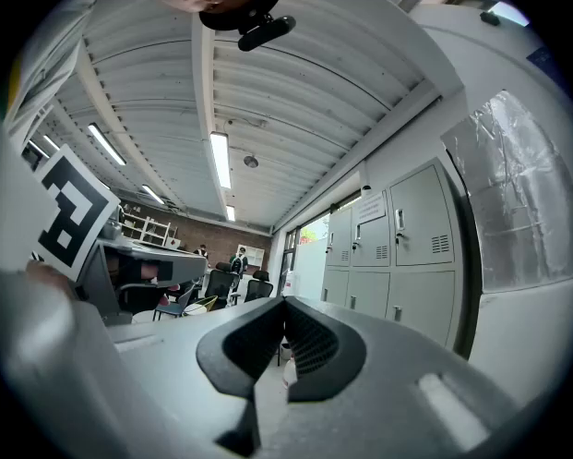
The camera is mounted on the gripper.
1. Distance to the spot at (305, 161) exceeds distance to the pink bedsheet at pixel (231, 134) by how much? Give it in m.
This image doesn't seem to have a pink bedsheet in it.
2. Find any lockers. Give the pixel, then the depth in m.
(410, 244), 0.49 meters
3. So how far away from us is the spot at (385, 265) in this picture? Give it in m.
It's about 0.60 meters away.
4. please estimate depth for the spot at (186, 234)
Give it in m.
4.35 meters, roughly.
